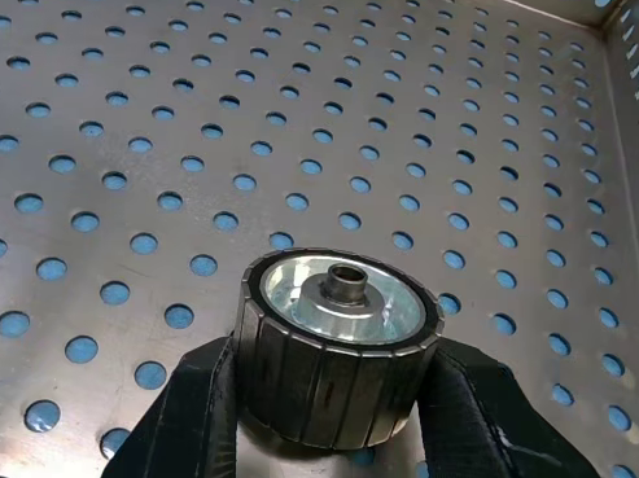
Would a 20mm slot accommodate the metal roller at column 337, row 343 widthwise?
No
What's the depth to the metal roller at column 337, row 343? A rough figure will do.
About 84mm
